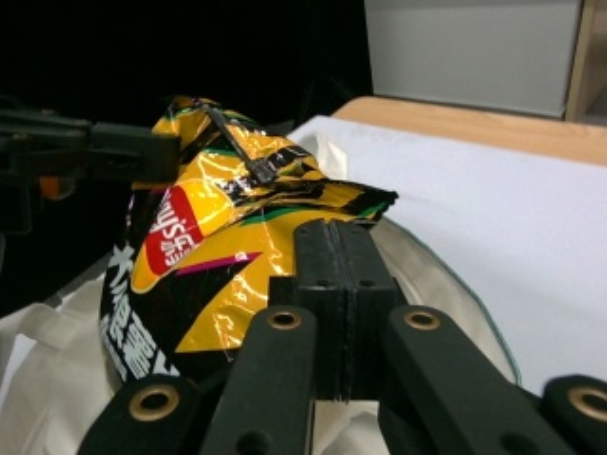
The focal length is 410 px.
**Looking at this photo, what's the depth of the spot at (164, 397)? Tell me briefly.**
Estimated at 57 mm.

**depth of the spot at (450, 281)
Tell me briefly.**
Somewhere near 208 mm.

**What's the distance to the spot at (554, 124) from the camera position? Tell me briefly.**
About 436 mm.

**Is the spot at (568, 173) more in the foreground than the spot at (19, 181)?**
no

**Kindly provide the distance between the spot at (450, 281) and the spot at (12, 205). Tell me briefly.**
Looks like 203 mm.

